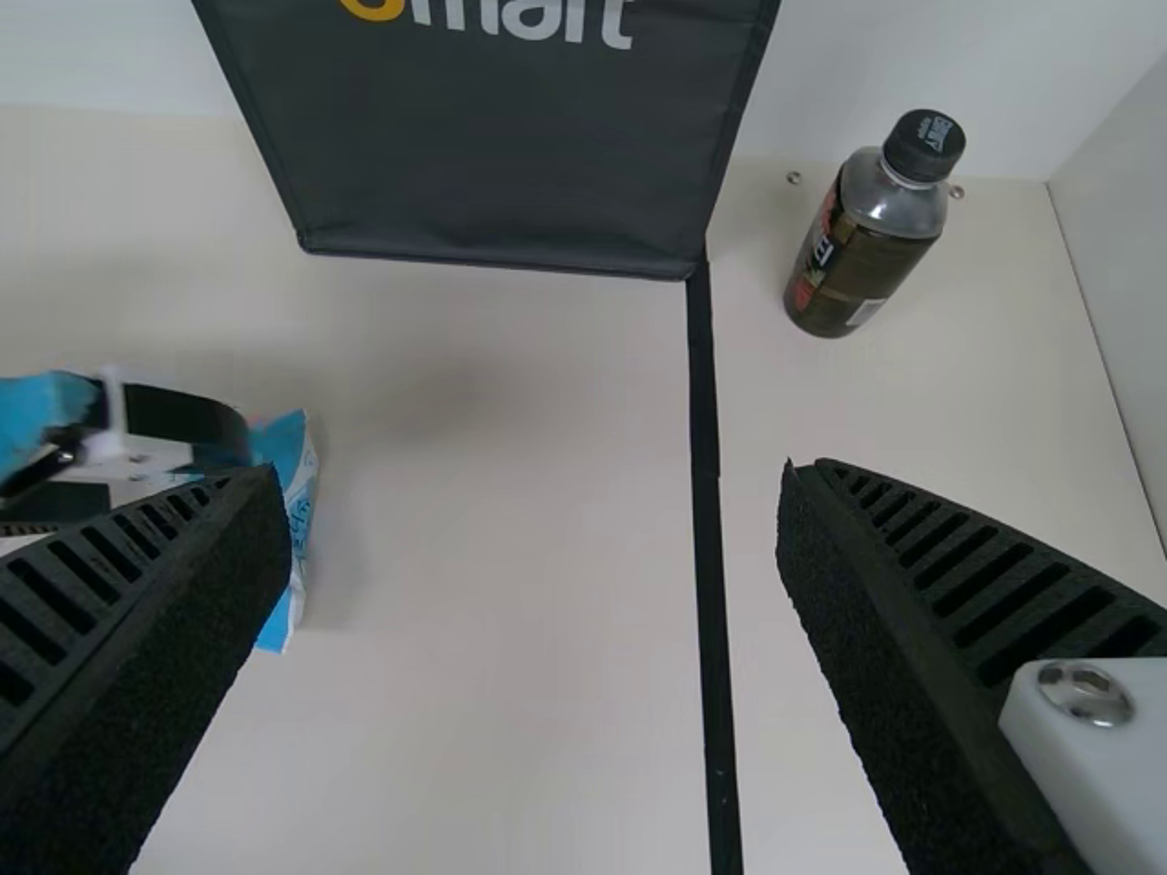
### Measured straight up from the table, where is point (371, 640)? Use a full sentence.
Relative to the table, the height of point (371, 640) is 0 mm.

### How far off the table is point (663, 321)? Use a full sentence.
Measured up from the table, point (663, 321) is at 0 mm.

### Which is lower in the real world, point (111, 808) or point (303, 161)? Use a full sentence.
Of point (111, 808) and point (303, 161), point (303, 161) is lower.

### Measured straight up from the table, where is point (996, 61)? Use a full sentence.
Point (996, 61) is 102 mm above the table.

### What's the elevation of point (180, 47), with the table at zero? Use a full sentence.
Point (180, 47) is 59 mm above the table.

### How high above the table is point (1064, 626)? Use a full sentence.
Point (1064, 626) is 360 mm above the table.

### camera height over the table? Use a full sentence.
The camera is 432 mm above the table.

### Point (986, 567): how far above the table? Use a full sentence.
Point (986, 567) is 355 mm above the table.

